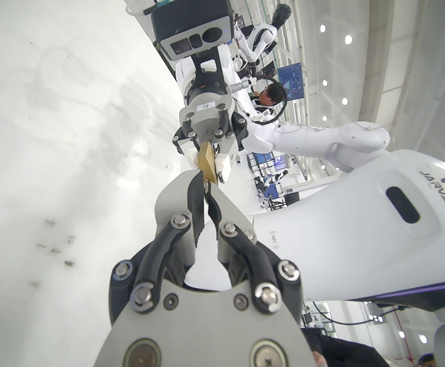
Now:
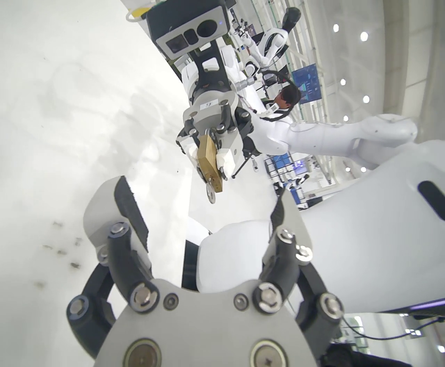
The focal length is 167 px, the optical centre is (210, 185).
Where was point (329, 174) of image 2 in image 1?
[306, 171]
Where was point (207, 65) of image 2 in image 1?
[204, 65]
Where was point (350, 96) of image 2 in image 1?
[331, 97]
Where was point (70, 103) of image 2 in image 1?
[58, 92]
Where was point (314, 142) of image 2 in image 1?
[296, 144]
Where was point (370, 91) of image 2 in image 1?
[349, 93]
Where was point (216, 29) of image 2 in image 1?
[221, 36]
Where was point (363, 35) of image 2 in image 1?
[348, 38]
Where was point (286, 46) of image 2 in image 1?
[274, 42]
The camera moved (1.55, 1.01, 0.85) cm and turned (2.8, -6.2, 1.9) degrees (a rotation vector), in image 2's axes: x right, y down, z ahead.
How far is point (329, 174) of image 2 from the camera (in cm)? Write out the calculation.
Match in image 1: (306, 171)
Lens distortion: small
Without the rotation = (306, 171) rotated by (-2.8, 6.2, -1.9) degrees = (331, 175)
Parallax in x = 331 - 329 = 2 px, too small to triangulate
Depth ~ 524.9 cm
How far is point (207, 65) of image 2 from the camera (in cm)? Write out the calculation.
Match in image 1: (204, 65)
Lens distortion: small
Without the rotation = (204, 65) rotated by (-2.8, 6.2, -1.9) degrees = (218, 77)
Parallax in y = 77 - 65 = 12 px
Pixels from centre = 77 - 185 = -108 px
Depth = (focal length * move down - pixels from centre * move ahead) / parallax = (167 * 1.01 - (-108) * 0.85) / 12 = (168.67 - (-91.8)) / 12 = 260.47 / 12 = 21.7 cm
